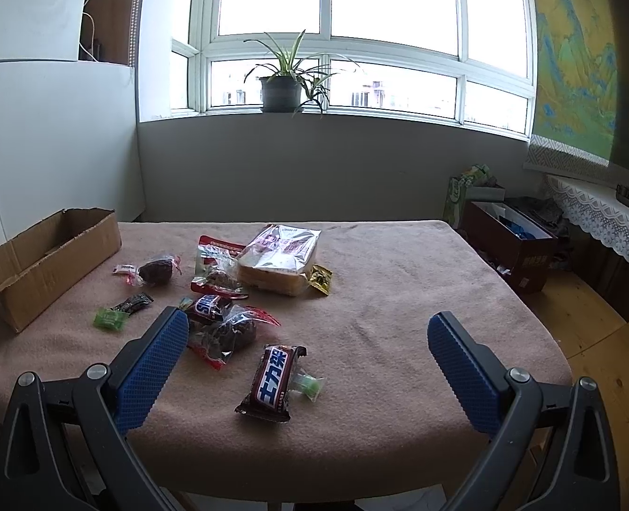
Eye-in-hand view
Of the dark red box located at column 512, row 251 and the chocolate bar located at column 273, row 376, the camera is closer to the chocolate bar.
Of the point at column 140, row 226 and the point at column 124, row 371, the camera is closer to the point at column 124, row 371.
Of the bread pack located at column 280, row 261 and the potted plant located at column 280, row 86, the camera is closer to the bread pack.
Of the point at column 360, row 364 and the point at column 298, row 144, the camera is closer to the point at column 360, row 364.
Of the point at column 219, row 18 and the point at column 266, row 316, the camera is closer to the point at column 266, row 316.
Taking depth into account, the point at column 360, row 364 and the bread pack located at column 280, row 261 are 15.2 centimeters apart.
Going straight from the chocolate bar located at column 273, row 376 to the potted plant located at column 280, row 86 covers 82.7 centimeters.
